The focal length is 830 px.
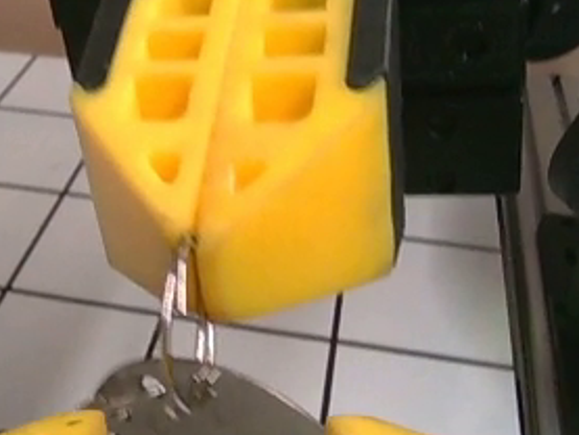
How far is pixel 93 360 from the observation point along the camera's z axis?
1.502 ft

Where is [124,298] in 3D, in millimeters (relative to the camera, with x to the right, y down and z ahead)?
(-100, 48, 497)

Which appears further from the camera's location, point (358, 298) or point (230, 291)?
point (358, 298)

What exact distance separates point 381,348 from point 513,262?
0.387ft

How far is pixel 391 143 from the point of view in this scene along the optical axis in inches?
4.92

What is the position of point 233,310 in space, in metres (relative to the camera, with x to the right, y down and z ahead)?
(-0.008, 0.013, 0.115)

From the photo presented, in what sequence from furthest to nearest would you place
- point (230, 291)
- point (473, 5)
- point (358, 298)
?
point (358, 298) > point (473, 5) > point (230, 291)

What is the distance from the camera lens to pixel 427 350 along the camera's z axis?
0.480 m

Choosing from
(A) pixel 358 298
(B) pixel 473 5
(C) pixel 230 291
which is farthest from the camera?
(A) pixel 358 298

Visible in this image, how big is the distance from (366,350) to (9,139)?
0.327 meters

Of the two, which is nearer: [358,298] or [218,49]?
[218,49]

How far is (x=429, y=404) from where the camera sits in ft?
1.481

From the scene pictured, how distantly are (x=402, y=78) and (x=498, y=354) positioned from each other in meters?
0.333

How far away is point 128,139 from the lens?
0.397 ft

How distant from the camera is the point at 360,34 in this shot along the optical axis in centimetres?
12.9

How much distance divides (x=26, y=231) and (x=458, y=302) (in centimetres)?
28.0

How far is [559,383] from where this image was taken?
1.515ft

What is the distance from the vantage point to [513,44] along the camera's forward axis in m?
0.172

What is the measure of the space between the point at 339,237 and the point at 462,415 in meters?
0.347

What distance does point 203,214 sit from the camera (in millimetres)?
112

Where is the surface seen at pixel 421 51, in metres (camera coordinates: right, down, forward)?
(0.027, -0.035, 0.174)

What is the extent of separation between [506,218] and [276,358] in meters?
0.203
